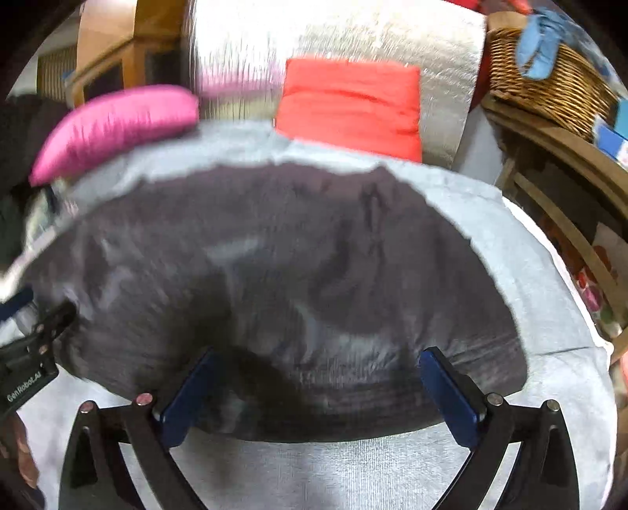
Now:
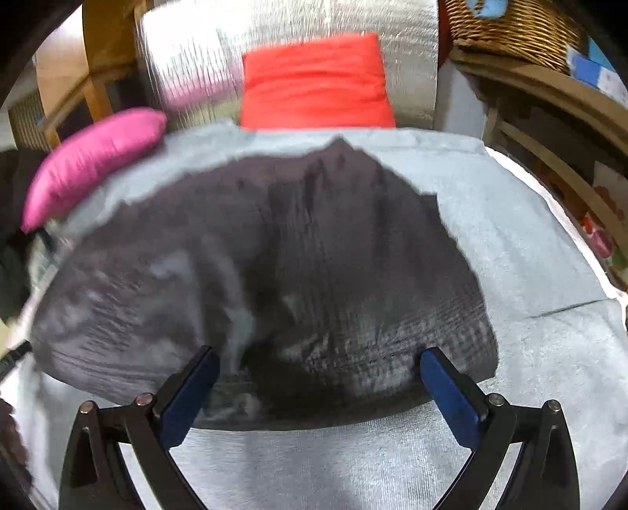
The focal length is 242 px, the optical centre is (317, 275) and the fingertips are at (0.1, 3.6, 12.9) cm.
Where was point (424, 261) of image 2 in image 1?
[469, 293]
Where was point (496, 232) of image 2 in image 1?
[513, 279]
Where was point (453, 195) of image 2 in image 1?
[479, 240]
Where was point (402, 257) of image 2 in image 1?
[452, 287]
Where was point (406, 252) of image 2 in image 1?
[455, 283]
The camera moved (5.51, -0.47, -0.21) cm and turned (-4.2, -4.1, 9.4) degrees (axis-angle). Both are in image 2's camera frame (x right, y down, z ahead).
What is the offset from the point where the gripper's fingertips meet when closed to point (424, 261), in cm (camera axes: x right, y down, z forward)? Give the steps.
Same point in image 1: (469, 293)
Lens distortion: too large to triangulate
Depth ~ 14.3 cm
Right of the camera ~ 6.8 cm
Down from the camera ~ -0.9 cm
Offset = (right, down, depth) - fingertips = (6.8, -0.9, 14.3) - (0.1, 3.6, 12.9) = (6.7, -4.5, 1.4) cm
Between the fingers? no
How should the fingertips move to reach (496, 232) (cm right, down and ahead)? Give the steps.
Same point in image 1: (513, 279)
Lens distortion: too large to triangulate
Depth ~ 21.5 cm
Right of the camera ~ 20.2 cm
Down from the camera ~ -4.9 cm
Offset = (right, down, depth) - fingertips = (20.2, -4.9, 21.5) - (0.1, 3.6, 12.9) = (20.1, -8.5, 8.6) cm
Between the fingers? no
